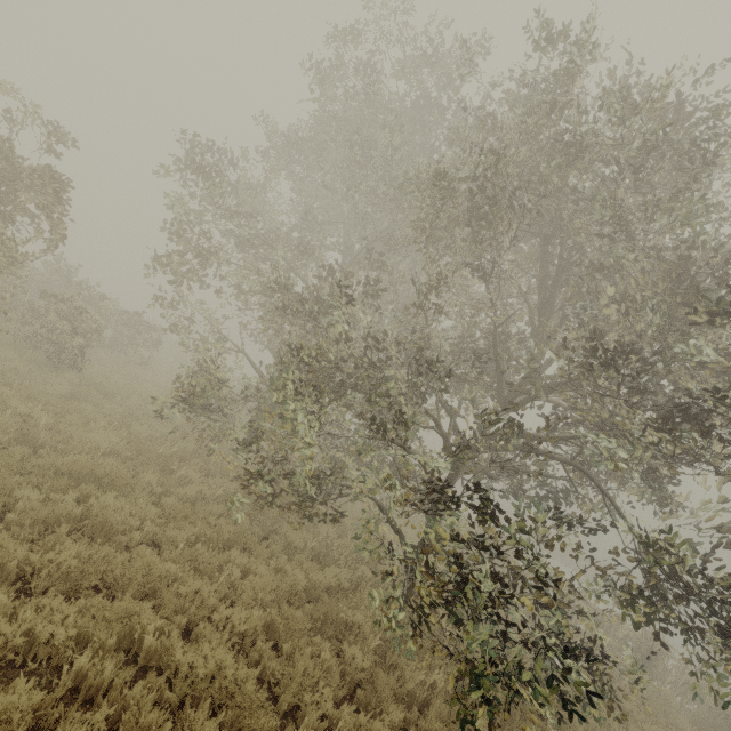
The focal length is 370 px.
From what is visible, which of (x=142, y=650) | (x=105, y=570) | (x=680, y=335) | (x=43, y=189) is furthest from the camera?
(x=43, y=189)

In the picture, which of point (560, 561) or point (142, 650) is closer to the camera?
point (142, 650)

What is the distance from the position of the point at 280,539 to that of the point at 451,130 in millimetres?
10644

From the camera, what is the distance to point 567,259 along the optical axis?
7.69 meters

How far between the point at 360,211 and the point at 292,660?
40.2ft

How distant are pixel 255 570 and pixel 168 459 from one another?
4541 millimetres

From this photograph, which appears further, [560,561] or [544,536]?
[560,561]

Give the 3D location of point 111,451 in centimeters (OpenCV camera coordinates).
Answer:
(-633, 215, 910)

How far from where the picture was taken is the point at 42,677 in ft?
12.7

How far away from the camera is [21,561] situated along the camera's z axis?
4.72 metres

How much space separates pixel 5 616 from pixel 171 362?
23079mm

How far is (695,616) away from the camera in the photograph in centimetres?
529

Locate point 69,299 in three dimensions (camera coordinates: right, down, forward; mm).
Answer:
(-9991, -2214, 12320)

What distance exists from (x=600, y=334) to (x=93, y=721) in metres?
8.04

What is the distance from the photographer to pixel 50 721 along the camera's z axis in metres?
3.48

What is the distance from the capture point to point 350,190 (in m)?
10.8

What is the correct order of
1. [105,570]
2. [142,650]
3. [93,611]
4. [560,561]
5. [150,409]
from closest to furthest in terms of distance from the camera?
[93,611], [142,650], [105,570], [150,409], [560,561]

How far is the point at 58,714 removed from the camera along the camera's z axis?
360cm

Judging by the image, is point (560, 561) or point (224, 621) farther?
point (560, 561)

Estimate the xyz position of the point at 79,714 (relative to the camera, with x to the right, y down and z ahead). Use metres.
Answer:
(-2.72, 3.31, 3.47)

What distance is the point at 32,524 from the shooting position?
18.0ft

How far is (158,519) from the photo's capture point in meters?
7.22
